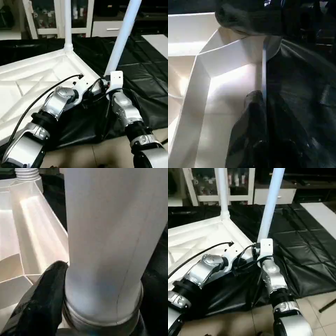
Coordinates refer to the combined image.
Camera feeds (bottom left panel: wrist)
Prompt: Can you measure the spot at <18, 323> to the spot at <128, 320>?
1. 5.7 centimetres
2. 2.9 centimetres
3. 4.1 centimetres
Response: 1

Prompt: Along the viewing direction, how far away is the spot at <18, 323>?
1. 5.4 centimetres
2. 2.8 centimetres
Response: 1

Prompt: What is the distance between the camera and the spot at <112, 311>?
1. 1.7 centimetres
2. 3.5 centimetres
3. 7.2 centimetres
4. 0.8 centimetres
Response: 3

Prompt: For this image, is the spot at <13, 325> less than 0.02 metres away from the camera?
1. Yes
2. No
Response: 2

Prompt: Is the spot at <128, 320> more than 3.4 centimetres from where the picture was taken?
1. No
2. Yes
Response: 2

